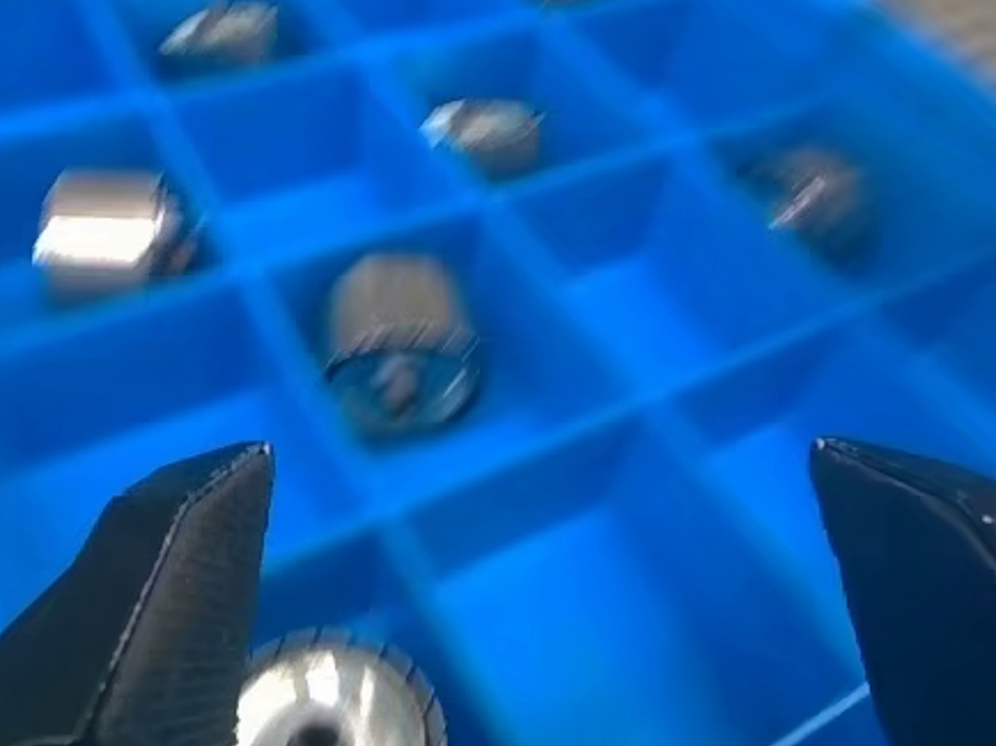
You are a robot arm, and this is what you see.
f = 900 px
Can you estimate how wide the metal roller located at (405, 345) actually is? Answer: 28 millimetres
